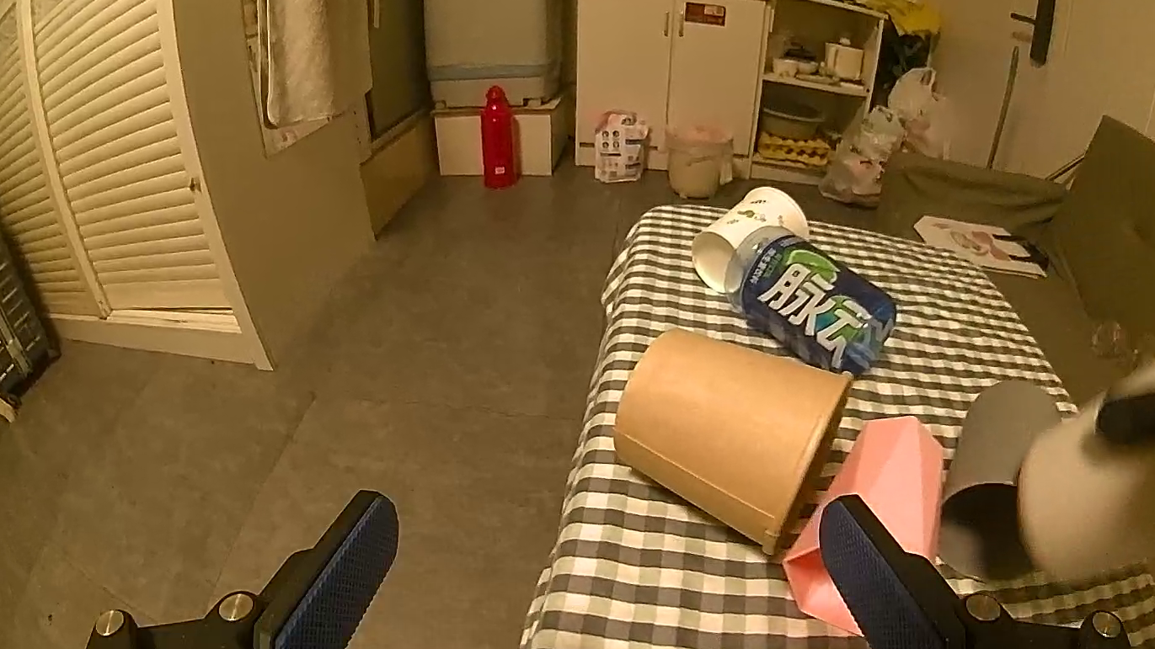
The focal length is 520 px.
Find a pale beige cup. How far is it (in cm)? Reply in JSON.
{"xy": [731, 426], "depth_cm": 20.1}
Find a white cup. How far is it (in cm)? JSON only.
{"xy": [763, 205], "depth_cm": 39.0}
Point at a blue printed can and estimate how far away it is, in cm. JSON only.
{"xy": [792, 293], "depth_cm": 31.7}
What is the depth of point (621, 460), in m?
0.271
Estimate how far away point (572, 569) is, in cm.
22.2
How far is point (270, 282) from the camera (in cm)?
101.2
